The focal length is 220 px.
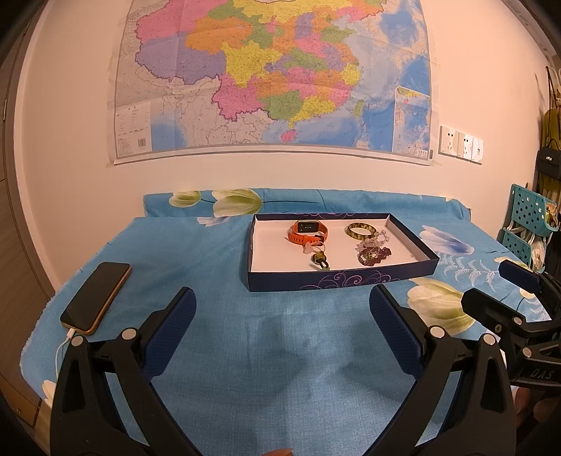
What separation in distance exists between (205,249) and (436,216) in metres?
0.612

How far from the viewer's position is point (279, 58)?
38.9 centimetres

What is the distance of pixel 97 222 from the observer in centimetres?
53.7

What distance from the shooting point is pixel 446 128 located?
0.458 metres

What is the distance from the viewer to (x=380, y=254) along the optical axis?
341mm

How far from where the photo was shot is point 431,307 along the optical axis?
0.225 meters

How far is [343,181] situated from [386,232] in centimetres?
18.1

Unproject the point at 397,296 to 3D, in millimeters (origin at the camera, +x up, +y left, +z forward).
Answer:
(-96, -158, 253)

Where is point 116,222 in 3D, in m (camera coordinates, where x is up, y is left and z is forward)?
(0.012, 0.532, 0.543)

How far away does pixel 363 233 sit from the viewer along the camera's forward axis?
0.418 meters

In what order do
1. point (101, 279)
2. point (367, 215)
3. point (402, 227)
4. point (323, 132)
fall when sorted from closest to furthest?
point (101, 279) → point (402, 227) → point (367, 215) → point (323, 132)

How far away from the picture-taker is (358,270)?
265mm

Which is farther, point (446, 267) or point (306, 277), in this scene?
point (446, 267)

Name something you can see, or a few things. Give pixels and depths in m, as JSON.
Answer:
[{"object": "box", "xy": [337, 281], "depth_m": 0.269}]

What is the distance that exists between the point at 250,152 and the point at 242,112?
0.329ft

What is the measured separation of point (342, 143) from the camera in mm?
489

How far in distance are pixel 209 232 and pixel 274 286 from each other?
20.4cm

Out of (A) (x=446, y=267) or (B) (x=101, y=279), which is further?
(A) (x=446, y=267)
